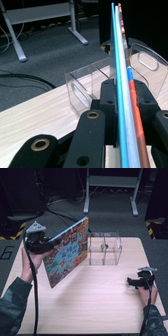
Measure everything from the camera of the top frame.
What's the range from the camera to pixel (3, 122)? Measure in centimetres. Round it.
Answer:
44 cm.
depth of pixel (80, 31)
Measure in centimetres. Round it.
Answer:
217 cm.
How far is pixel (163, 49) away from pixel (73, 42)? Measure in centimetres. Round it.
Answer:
114 cm.
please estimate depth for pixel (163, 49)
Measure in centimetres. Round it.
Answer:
114 cm.
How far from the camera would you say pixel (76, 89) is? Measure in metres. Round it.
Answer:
0.38 m.
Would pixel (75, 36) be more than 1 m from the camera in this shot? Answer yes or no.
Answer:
Yes.
